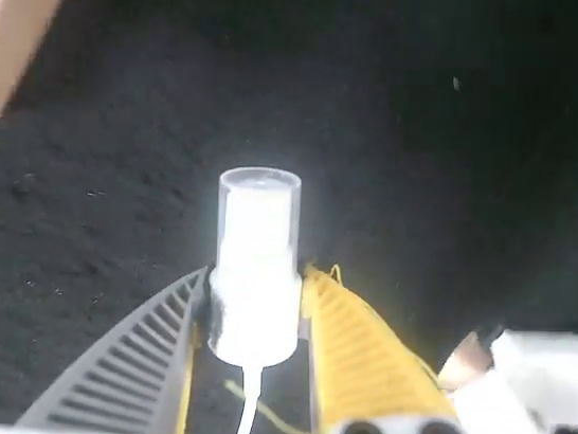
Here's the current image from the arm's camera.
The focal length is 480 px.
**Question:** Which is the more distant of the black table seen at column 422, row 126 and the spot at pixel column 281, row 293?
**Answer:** the black table seen at column 422, row 126

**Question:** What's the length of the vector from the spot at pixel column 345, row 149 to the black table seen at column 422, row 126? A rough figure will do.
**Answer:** 31 millimetres

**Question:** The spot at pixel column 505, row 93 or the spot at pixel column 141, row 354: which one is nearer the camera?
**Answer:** the spot at pixel column 141, row 354

